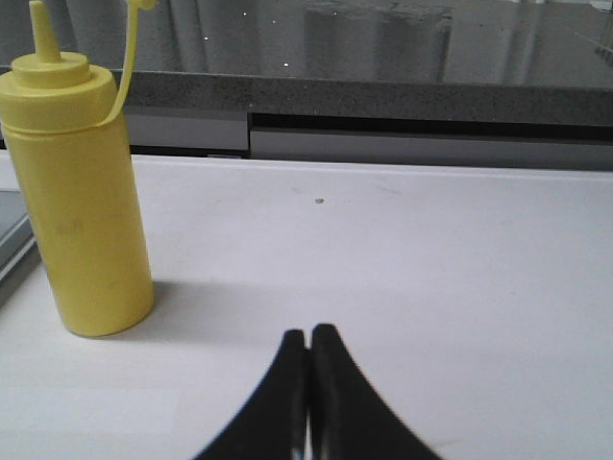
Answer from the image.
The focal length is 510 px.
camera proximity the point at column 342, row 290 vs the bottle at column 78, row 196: bottle at column 78, row 196
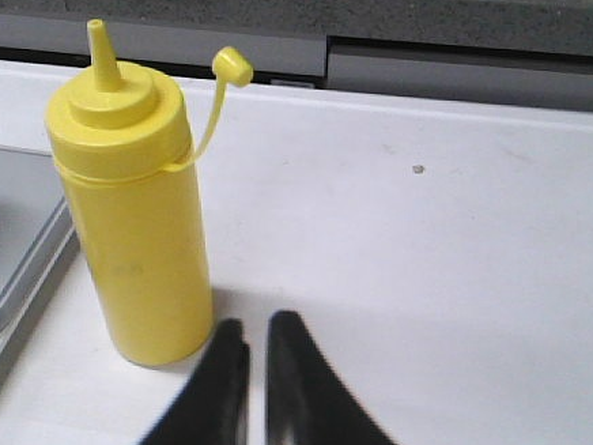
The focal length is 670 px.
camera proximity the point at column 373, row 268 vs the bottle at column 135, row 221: bottle at column 135, row 221
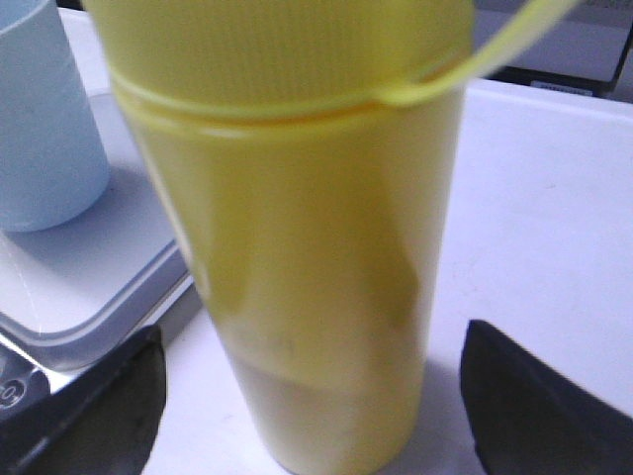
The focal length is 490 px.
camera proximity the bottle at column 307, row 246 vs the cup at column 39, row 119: bottle
